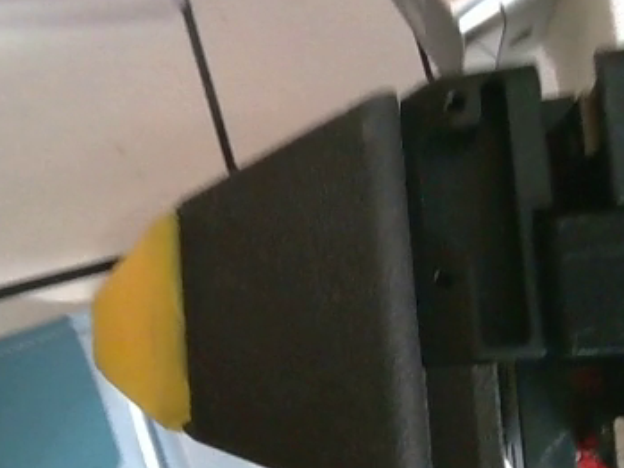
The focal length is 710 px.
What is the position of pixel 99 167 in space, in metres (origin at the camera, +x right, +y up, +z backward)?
(-0.063, 0.020, -0.207)

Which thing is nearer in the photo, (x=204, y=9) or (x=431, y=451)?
(x=431, y=451)

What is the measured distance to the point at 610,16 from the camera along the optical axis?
0.128 m

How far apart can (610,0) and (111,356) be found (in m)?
0.107

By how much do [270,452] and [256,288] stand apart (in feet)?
0.081

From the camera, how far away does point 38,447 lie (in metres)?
0.168

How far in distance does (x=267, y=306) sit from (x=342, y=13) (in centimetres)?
19.0

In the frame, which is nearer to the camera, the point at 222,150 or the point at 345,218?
the point at 345,218

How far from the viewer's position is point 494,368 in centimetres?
10.2

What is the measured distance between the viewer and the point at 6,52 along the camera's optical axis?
0.199 meters

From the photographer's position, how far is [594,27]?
135 millimetres

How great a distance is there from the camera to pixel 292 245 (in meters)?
0.105

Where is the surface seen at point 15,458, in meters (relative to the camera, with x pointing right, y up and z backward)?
(-0.072, -0.054, -0.164)

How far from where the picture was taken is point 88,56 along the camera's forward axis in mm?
212

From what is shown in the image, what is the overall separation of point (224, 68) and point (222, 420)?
155 millimetres

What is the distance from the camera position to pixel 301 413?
0.335 feet

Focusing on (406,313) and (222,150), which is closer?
(406,313)

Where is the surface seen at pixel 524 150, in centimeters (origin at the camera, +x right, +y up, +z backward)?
(3.0, 1.2, -10.3)

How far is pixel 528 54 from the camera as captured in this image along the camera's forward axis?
0.541 feet

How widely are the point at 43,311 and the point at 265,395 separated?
10.9cm

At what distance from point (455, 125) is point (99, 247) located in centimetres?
12.9
